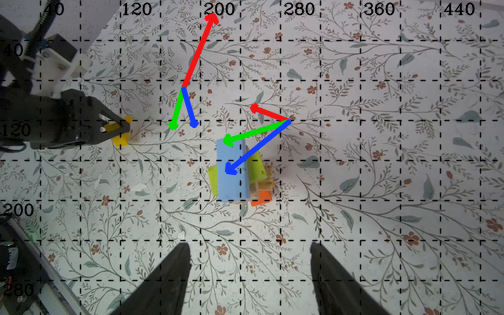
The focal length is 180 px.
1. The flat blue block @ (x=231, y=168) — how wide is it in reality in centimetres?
3.0
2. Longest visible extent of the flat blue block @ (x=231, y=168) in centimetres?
6.1
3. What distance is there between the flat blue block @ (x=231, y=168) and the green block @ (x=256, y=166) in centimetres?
2.7
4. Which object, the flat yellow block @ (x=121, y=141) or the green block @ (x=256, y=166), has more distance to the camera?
flat yellow block
